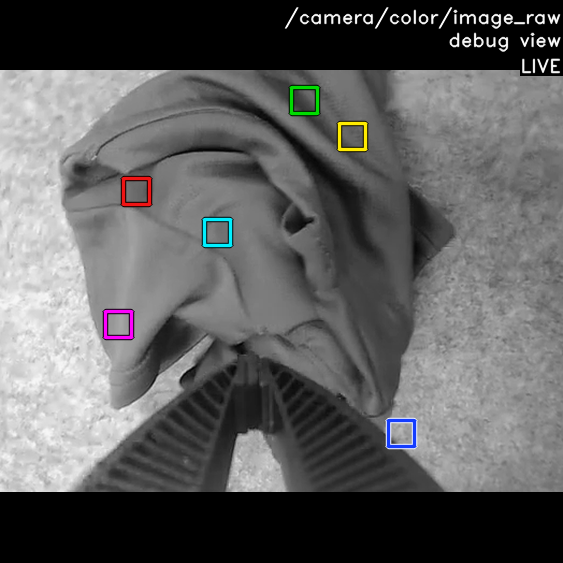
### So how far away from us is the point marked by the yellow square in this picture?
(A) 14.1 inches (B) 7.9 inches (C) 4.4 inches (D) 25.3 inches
(B)

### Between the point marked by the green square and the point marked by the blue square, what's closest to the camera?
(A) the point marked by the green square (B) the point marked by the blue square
(A)

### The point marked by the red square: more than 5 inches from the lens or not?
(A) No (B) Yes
(B)

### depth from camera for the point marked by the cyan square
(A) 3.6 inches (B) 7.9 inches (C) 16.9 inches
(B)

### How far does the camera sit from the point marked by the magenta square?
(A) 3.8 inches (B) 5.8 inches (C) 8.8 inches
(C)

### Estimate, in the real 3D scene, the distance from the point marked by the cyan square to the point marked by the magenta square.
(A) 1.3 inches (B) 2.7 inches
(B)

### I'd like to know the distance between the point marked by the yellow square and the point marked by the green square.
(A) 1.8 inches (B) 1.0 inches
(B)

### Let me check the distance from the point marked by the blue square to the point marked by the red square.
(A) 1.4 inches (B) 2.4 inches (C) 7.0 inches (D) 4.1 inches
(C)

